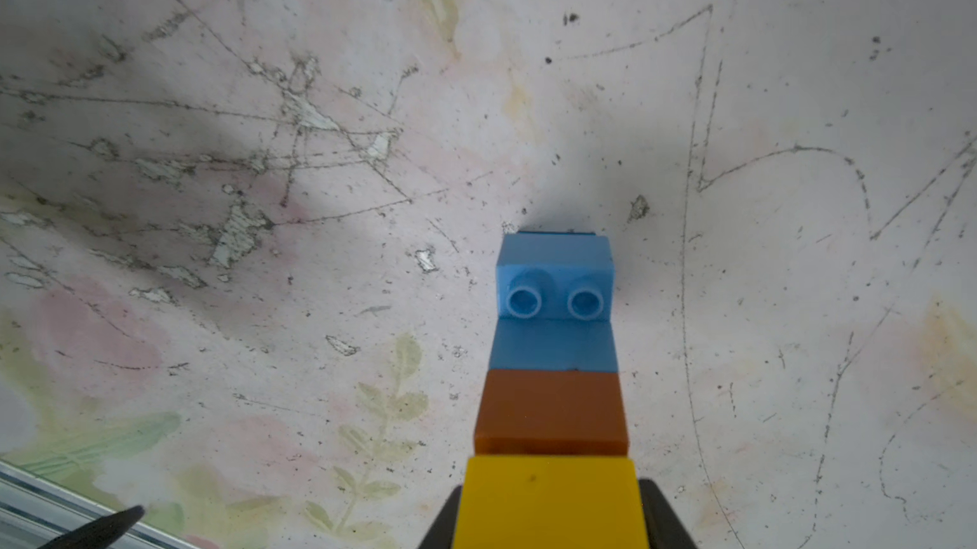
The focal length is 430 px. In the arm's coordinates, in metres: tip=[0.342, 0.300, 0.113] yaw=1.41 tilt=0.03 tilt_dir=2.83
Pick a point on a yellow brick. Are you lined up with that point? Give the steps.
Yellow brick: pixel (550, 527)
Spot straight below the gripper: (551, 292)
Gap right in the picture ≈ -0.001 m
Gap up in the picture ≈ 0.017 m (measured in the arm's xy plane; from this camera angle, the point appears below the landing spot)
Picture right, in the arm's axes = (cos(yaw), sin(yaw)) = (cos(1.41), sin(1.41)) = (0.160, 0.987)
Picture up, in the arm's axes = (-sin(yaw), cos(yaw)) = (-0.987, 0.160)
Move = gap right × picture right + gap up × picture up = -0.001 × (0.160, 0.987) + 0.017 × (-0.987, 0.160) = (-0.017, 0.002) m
Target = tip + move = (0.342, 0.300) + (-0.017, 0.002) = (0.325, 0.302) m
Distance to move = √((-0.017)² + 0.002²) = 0.017 m
Lined up (within 0.02 m)? 0.017 < 0.02, so yes
